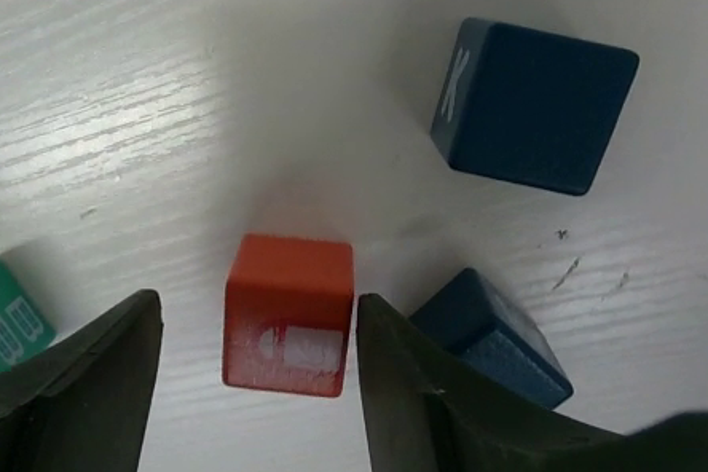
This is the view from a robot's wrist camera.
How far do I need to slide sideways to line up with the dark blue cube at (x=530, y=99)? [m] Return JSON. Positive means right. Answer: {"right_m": 0.055}
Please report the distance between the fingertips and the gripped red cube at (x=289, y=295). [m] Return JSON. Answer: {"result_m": 0.010}
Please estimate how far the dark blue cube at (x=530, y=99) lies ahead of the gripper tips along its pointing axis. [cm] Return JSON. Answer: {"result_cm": 1.8}
